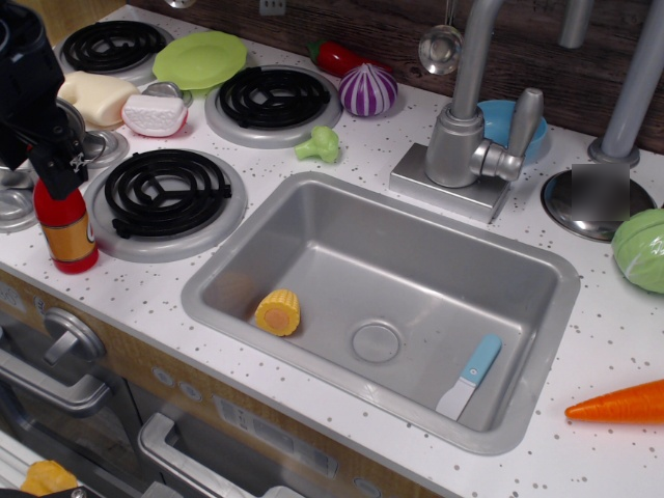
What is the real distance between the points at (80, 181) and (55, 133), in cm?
6.5
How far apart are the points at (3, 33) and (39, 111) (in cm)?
4.7
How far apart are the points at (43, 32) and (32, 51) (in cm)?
1.2
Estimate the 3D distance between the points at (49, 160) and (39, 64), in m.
0.055
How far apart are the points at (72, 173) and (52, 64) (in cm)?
7.1
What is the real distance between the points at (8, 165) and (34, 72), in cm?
9.0
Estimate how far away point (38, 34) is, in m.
0.356
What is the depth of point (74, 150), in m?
0.375
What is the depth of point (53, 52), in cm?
37.0
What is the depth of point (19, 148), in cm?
42.8
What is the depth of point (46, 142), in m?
0.371
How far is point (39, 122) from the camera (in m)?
0.364
